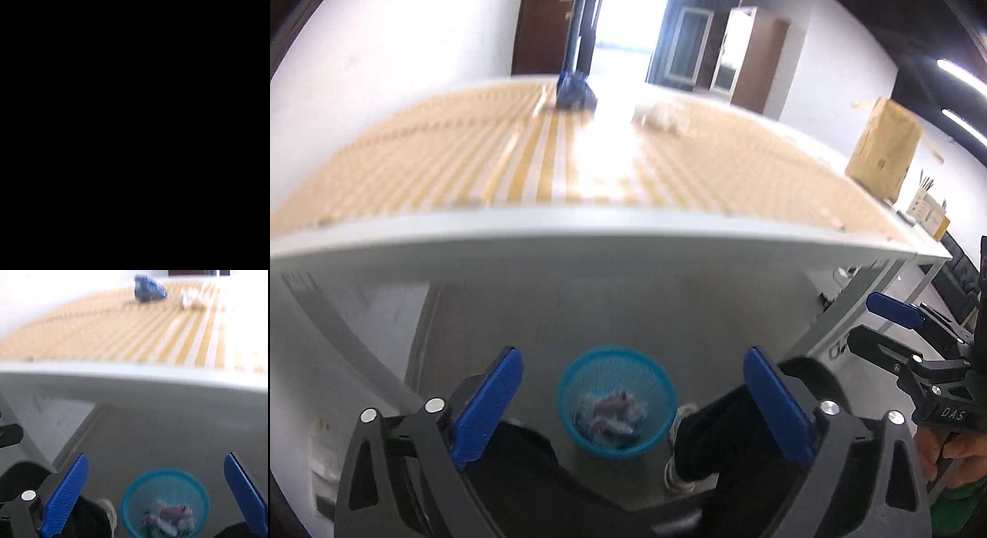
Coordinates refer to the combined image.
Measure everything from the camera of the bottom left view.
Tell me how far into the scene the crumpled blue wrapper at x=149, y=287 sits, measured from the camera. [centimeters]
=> Looks like 46.9 cm.
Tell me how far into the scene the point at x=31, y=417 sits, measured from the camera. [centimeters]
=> Looks like 84.6 cm.
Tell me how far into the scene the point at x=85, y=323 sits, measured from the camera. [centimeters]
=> Looks like 41.9 cm.
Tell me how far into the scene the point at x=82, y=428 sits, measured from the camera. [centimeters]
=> Looks like 119.9 cm.
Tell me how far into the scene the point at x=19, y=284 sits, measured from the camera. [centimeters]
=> Looks like 63.3 cm.
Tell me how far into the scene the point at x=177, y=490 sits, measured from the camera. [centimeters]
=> Looks like 69.3 cm.
